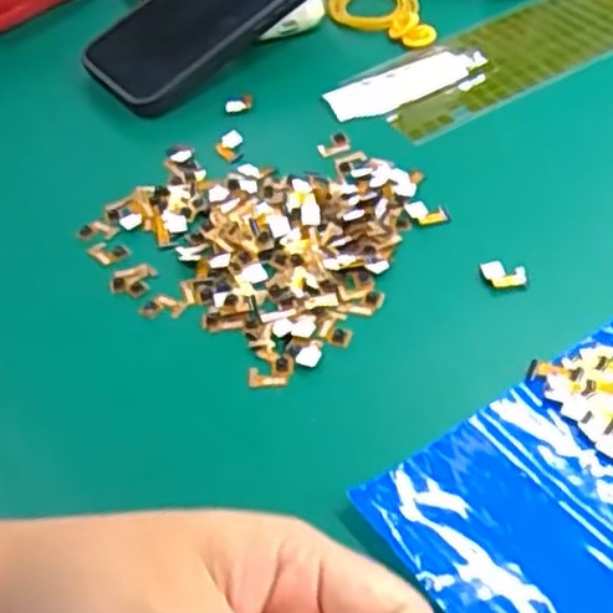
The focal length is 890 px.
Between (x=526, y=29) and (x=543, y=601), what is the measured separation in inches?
14.07

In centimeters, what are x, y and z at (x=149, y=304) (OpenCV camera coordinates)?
(-7.0, -0.1, 39.4)

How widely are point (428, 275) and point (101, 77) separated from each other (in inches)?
9.37

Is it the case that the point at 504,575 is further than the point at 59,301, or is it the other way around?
the point at 59,301

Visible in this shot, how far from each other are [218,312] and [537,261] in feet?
0.471

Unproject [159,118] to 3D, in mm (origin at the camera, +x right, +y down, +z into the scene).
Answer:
(-83, -106, 492)

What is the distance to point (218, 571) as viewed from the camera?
8.98 inches

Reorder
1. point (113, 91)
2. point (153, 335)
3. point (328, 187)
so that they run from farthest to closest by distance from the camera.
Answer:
point (113, 91), point (328, 187), point (153, 335)

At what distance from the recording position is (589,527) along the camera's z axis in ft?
1.035

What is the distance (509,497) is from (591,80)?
0.878 feet

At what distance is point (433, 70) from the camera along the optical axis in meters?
0.504

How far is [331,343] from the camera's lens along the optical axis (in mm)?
374

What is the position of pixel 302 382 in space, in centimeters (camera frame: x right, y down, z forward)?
(-0.2, 3.0, 36.4)

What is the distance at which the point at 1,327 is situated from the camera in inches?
15.55

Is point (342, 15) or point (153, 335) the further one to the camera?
point (342, 15)

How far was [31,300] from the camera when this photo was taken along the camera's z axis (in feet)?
1.335

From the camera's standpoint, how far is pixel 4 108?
1.665 ft

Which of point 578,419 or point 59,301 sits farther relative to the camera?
point 59,301

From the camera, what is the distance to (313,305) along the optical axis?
387 mm

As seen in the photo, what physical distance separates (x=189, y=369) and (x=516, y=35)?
30.5cm

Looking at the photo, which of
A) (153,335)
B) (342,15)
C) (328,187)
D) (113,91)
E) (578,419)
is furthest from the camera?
(342,15)

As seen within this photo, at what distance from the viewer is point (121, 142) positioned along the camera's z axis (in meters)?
0.478

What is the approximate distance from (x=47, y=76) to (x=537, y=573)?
394 mm
